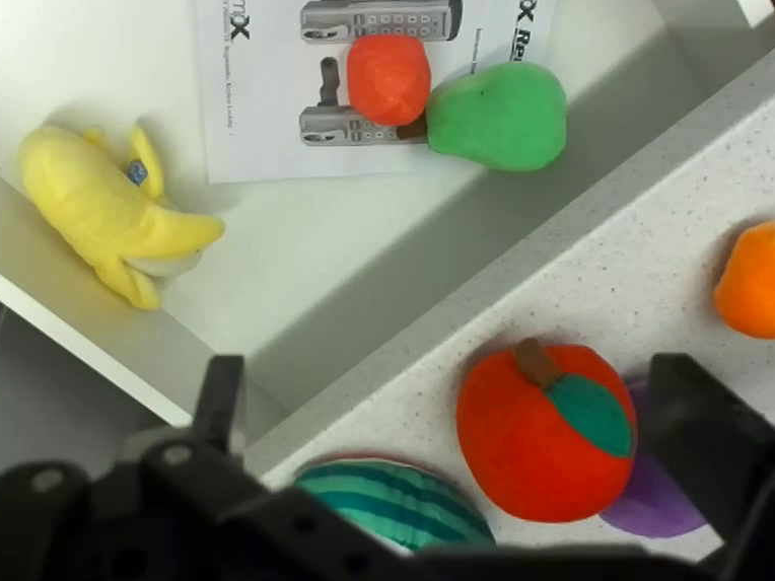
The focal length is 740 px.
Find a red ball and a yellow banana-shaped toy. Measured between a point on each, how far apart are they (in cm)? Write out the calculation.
Red ball: pixel (390, 77), depth ≈ 41.3 cm
Yellow banana-shaped toy: pixel (122, 204), depth ≈ 42.7 cm
Difference across the image ≈ 16.7 cm
Depth difference = 42.7 - 41.3 = 1.4 cm
Straight-line distance = √(difference across the image² + depth difference²) = √(16.7² + 1.4²) = 16.8 cm
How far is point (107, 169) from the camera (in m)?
0.429
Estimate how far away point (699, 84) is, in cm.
48.1
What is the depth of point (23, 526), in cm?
9.8
